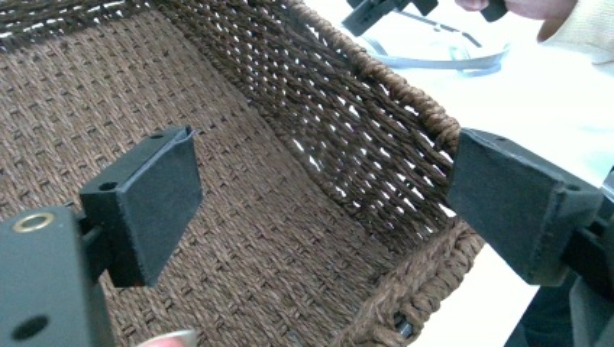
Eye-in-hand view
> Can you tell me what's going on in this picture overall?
A brown woven basket fills most of the view, with dark gripper pads at the left and right edges, the right one close to its rim. The basket rests on a bright white surface. At the top right, part of a hand is visible near some black pieces and a pale curved object.
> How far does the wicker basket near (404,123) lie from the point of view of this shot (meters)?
0.162
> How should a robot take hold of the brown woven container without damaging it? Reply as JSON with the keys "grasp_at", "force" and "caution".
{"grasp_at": "the thick braided rim", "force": "gentle but firm", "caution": "avoid snagging or pulling on the woven strands"}
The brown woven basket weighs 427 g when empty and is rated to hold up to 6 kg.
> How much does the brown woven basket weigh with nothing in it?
The empty basket weighs 427 g.
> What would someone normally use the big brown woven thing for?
It is normally used for storing or carrying household items.
